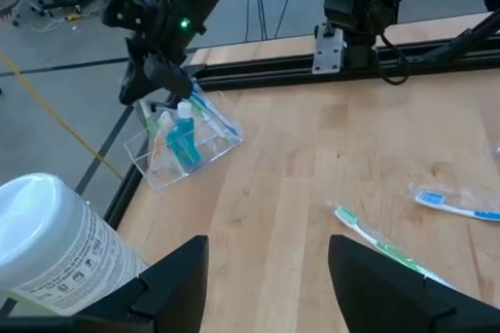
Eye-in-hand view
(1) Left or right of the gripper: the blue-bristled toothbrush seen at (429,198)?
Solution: right
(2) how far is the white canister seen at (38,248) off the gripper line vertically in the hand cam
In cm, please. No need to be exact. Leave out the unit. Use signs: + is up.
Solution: -8
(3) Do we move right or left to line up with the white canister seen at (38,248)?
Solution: left
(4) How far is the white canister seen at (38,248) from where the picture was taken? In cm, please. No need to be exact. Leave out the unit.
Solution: 27
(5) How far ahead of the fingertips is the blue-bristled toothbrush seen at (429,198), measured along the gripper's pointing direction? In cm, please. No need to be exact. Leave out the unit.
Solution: 29
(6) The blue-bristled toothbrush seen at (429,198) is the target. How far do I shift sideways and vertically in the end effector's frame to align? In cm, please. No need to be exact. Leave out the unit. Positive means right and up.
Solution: (23, -10)
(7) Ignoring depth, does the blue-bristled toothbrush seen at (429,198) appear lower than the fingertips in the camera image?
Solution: no
